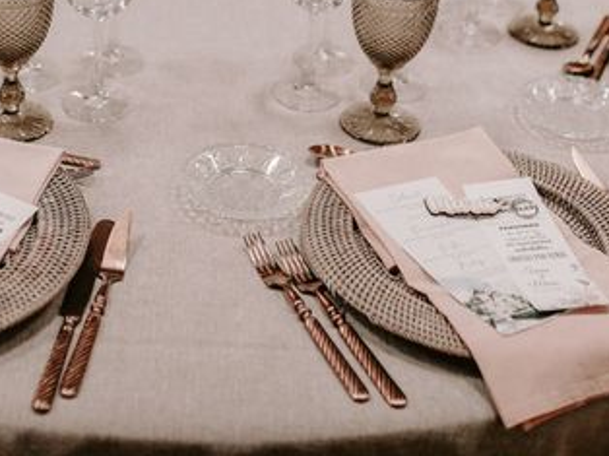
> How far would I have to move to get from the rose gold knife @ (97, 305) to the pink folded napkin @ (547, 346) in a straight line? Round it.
0.4 m
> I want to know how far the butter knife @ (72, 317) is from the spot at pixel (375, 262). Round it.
0.3 m
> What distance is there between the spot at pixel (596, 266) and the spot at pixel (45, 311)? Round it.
0.5 m
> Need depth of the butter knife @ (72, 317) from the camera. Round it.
1.6 m
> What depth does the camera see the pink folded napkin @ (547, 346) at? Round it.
1.5 m
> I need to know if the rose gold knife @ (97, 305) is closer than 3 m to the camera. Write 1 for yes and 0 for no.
1
